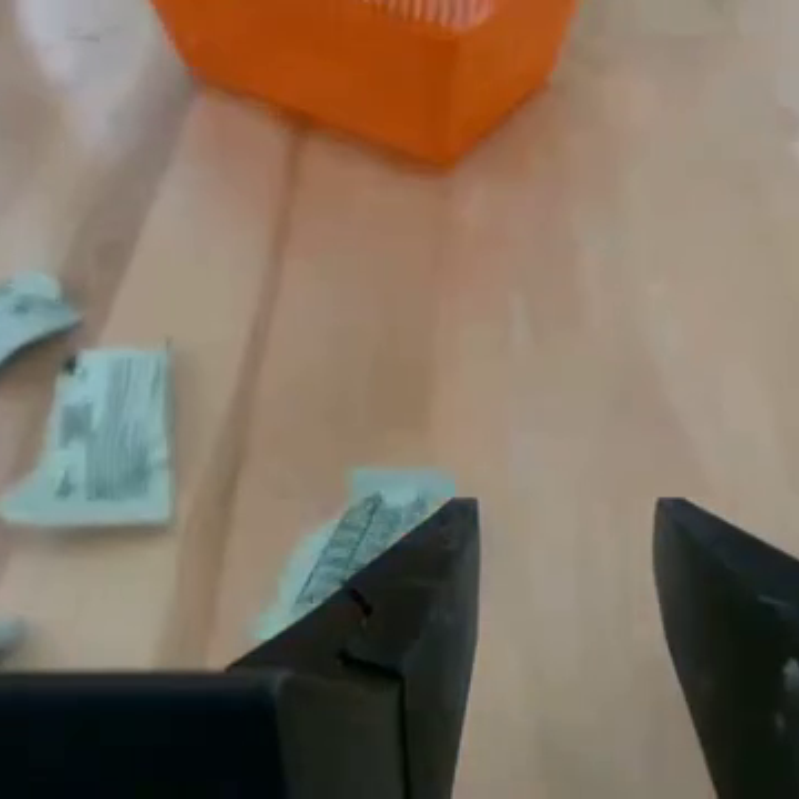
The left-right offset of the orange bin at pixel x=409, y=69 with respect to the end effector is 37 millimeters to the left.
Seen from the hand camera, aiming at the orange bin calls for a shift up.
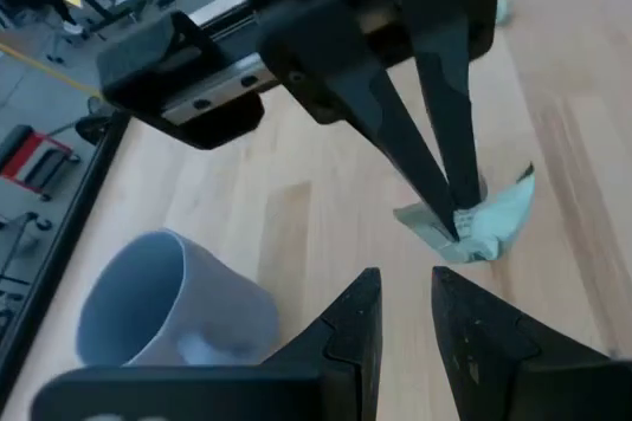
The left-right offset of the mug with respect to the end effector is 113 millimeters to the left.
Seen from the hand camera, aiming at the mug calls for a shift down.
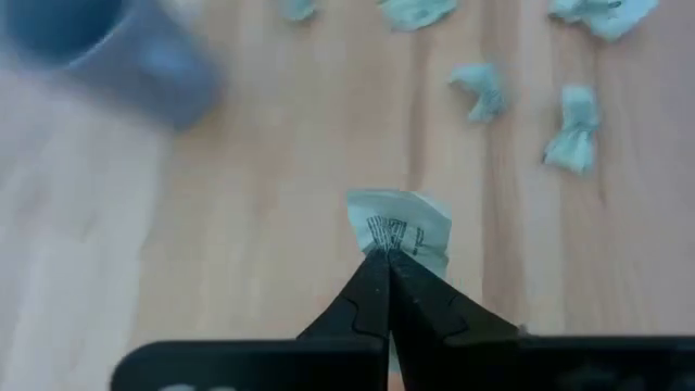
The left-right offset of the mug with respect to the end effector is 132 millimeters to the left.
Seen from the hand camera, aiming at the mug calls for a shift up.
